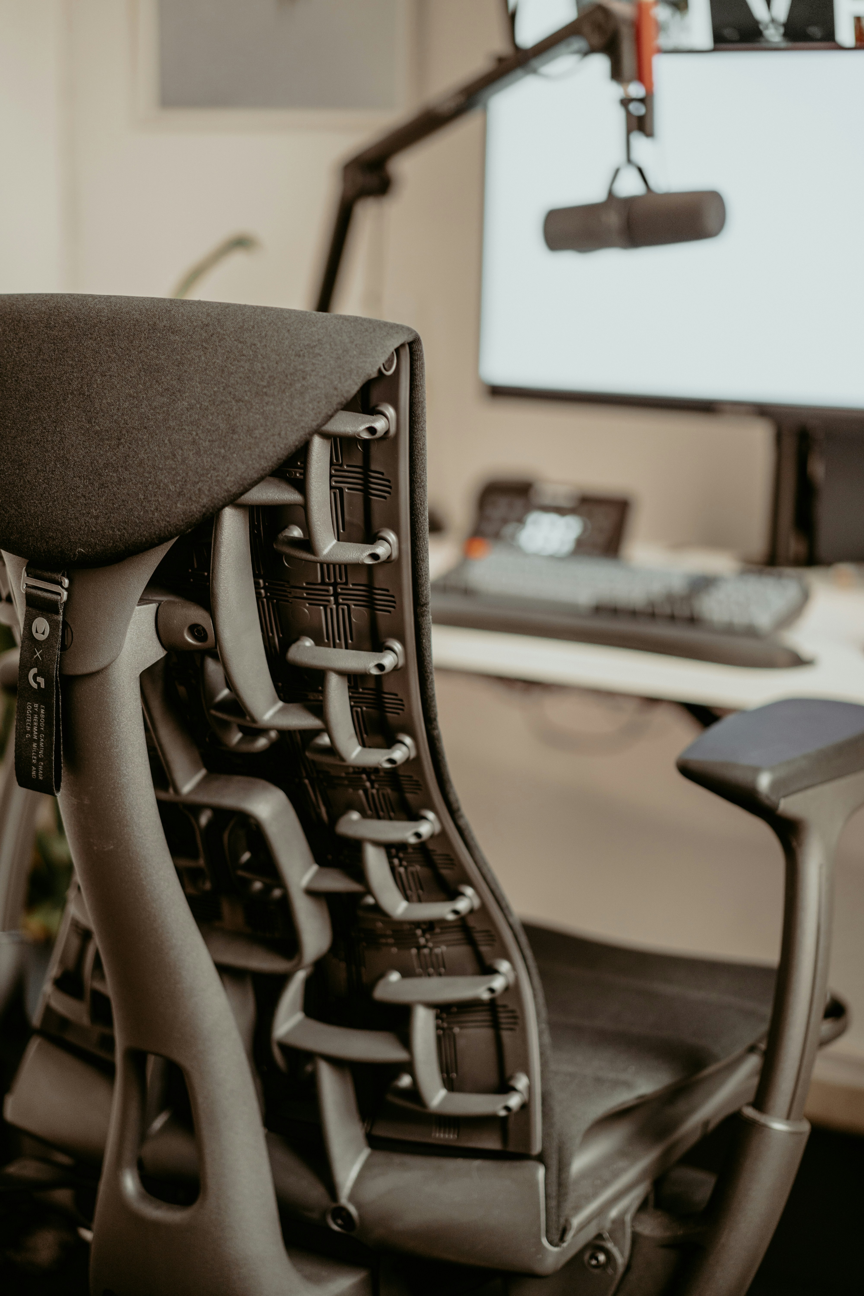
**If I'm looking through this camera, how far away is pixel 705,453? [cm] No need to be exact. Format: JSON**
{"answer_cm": 207}

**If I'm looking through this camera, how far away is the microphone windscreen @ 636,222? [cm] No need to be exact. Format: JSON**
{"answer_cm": 164}

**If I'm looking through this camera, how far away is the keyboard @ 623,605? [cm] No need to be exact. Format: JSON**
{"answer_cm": 162}

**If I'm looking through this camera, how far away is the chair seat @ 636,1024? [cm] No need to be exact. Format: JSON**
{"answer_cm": 139}

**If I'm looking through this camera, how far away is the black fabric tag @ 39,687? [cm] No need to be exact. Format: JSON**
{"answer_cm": 111}

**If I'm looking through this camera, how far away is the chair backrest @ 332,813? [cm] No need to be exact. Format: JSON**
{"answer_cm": 119}

